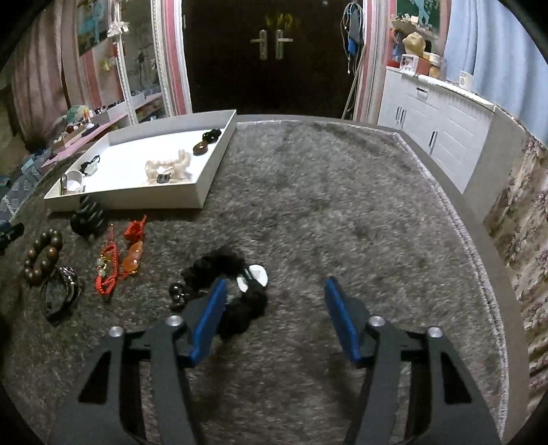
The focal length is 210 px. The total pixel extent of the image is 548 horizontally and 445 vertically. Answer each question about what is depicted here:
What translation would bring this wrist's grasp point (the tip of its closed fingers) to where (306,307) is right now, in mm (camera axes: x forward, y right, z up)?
(13, 21, -22)

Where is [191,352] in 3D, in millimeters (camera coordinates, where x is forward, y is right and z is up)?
(62, -30, -46)

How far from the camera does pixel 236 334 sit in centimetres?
12.7

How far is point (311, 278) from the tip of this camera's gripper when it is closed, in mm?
41

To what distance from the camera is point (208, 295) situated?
0.097 metres

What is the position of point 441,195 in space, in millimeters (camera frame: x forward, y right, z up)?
(232, 242, 43)

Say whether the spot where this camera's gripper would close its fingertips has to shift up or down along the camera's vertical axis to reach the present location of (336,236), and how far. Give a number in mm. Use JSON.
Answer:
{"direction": "up", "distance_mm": 26}

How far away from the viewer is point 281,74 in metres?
1.402

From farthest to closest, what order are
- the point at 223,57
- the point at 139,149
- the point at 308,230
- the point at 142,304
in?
the point at 223,57
the point at 139,149
the point at 308,230
the point at 142,304

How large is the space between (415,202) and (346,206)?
0.104m

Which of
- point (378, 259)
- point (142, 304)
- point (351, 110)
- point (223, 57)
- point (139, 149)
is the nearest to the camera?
point (142, 304)

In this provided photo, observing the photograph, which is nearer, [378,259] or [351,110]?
[378,259]

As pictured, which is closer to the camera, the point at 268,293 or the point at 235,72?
the point at 268,293

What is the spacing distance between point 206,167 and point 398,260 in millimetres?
215

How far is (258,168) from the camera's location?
26.7cm

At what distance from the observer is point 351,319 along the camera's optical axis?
8.0 centimetres

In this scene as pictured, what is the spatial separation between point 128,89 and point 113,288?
1838 mm

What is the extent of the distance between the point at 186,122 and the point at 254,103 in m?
1.500

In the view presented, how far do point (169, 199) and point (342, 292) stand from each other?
18.9cm

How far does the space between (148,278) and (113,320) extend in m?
0.051

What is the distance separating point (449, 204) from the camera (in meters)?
0.218

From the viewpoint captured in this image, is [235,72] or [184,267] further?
[235,72]

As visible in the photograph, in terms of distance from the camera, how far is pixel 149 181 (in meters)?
0.222

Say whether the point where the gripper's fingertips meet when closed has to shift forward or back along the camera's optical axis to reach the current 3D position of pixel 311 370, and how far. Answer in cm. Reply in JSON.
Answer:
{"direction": "back", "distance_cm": 2.0}

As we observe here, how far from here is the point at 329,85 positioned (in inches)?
56.53

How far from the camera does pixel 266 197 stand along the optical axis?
8.88 inches

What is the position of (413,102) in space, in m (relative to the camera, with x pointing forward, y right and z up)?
(0.837, 0.776, 0.686)
